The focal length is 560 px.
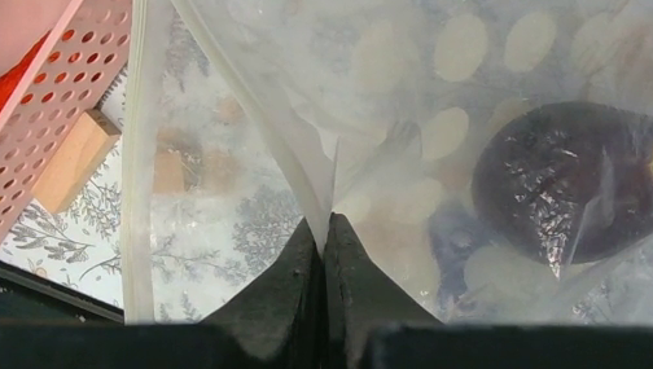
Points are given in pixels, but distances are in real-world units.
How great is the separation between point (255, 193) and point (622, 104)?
20.8cm

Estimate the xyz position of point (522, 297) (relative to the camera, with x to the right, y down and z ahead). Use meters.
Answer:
(0.106, 0.061, 0.306)

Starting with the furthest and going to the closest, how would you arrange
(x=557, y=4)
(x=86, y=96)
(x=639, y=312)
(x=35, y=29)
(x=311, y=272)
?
1. (x=35, y=29)
2. (x=86, y=96)
3. (x=639, y=312)
4. (x=557, y=4)
5. (x=311, y=272)

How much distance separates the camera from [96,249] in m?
0.390

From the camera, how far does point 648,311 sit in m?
0.293

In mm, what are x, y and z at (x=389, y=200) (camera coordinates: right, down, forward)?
(34, 8, 306)

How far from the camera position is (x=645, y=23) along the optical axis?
26.9 cm

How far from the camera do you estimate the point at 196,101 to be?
0.340 m

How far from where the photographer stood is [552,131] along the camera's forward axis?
0.286 meters

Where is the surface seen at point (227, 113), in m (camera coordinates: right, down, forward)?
(-0.060, -0.043, 0.338)

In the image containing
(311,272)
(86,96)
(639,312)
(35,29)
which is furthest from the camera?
(35,29)

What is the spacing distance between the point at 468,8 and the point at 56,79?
22.5cm

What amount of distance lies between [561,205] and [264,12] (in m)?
0.187

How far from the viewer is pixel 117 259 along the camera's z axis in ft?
1.266

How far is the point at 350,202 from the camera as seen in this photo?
307mm

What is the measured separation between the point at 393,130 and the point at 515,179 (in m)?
0.069

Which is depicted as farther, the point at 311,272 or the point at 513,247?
the point at 513,247

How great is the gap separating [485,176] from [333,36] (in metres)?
0.110

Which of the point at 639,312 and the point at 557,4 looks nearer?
the point at 557,4

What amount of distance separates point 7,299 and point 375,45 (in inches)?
13.13

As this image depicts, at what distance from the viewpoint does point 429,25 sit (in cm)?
28.8

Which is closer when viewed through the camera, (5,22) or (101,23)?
(101,23)

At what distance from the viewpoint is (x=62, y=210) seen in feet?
1.273
